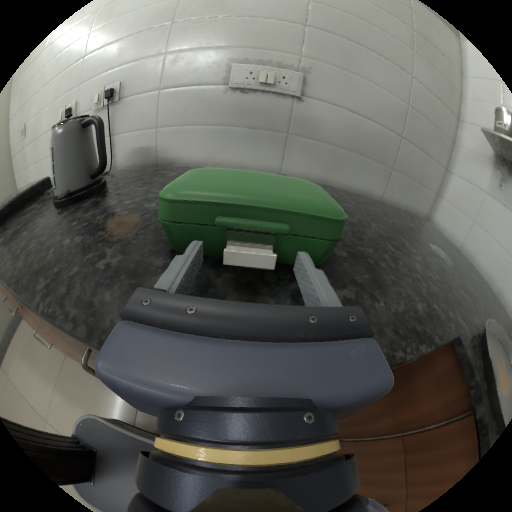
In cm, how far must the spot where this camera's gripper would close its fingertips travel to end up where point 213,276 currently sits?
4.5

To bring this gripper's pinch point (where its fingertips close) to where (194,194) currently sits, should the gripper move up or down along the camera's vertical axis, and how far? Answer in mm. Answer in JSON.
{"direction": "up", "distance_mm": 57}

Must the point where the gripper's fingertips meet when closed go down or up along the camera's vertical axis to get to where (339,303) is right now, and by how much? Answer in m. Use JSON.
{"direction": "down", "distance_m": 0.029}

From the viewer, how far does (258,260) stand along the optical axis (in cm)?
15.2

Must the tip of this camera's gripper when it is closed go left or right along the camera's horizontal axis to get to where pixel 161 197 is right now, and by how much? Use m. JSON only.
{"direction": "left", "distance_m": 0.087}

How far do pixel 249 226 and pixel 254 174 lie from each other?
0.110 m

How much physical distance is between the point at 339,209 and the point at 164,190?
0.600ft

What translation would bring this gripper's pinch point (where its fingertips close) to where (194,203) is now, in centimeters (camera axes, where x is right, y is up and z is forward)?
(-5.1, 4.8, -0.7)

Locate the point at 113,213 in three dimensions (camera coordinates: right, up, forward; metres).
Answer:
(-0.259, 0.077, 0.256)

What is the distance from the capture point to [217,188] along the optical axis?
0.551 ft

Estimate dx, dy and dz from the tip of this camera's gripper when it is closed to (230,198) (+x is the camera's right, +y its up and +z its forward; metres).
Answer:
(-0.017, 0.052, -0.005)

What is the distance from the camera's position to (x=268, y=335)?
62mm

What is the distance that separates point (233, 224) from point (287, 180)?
120mm

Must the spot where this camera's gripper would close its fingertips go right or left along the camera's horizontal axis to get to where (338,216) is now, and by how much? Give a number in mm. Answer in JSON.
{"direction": "right", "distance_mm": 89}

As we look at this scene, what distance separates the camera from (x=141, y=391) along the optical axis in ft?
0.116

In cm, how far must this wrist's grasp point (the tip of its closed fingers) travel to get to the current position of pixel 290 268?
6.2

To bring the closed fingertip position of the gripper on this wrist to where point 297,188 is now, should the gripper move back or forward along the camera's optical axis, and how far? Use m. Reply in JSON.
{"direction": "forward", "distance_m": 0.042}

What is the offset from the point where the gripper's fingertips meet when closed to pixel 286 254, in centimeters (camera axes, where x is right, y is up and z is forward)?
(3.8, 0.2, 3.1)

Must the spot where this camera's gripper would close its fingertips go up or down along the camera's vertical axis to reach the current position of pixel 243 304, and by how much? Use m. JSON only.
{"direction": "down", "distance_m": 0.021}

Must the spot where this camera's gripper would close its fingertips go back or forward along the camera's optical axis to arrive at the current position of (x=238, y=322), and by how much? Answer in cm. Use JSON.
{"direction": "back", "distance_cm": 9.8}
